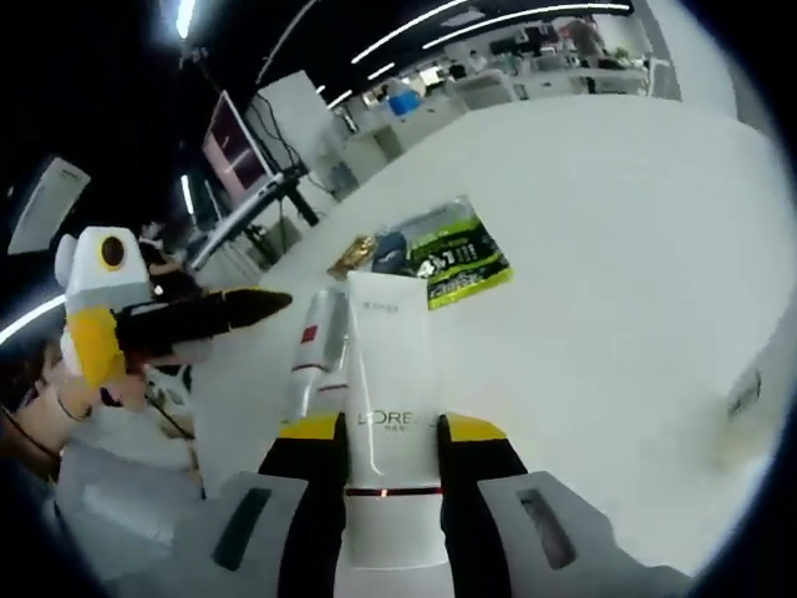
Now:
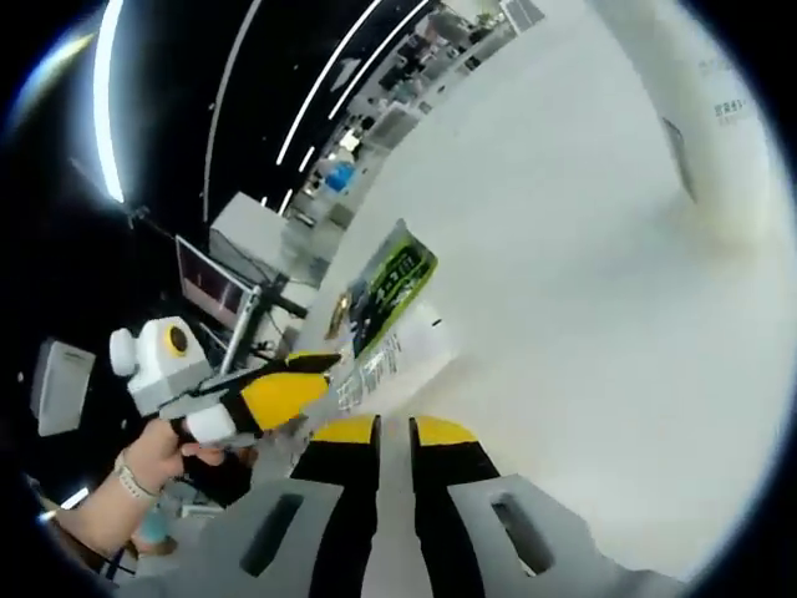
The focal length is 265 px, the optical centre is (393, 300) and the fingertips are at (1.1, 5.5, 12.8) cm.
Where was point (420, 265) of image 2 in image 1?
[486, 263]
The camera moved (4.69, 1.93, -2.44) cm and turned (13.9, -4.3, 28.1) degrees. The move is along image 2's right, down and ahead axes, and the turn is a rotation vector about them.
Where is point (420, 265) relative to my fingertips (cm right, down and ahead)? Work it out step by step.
In image 1: (486, 263)
Lens distortion: small
Without the rotation = (486, 263) rotated by (-13.9, 4.3, -28.1) degrees = (492, 281)
Parallax in x = 492 - 420 = 72 px
Pixels from centre = 492 - 393 = 99 px
Depth = (focal length * move right - pixels from centre * move ahead) / parallax = (265 * 4.69 - 99 * (-2.44)) / 72 = (1242.85 - (-241.56)) / 72 = 1484.41 / 72 = 20.6 cm
Right of the camera = (x - centre x) * depth / focal length = (420 - 393) * 20.6 / 265 = 2.1 cm
Down from the camera = (y - centre y) * depth / focal length = (265 - 300) * 20.6 / 265 = -2.7 cm
From the fingertips = (right, down, depth) - fingertips = (2.1, -2.7, 20.6) - (1.1, 5.5, 12.8) = (1.0, -8.2, 7.8) cm
Between the fingers? no
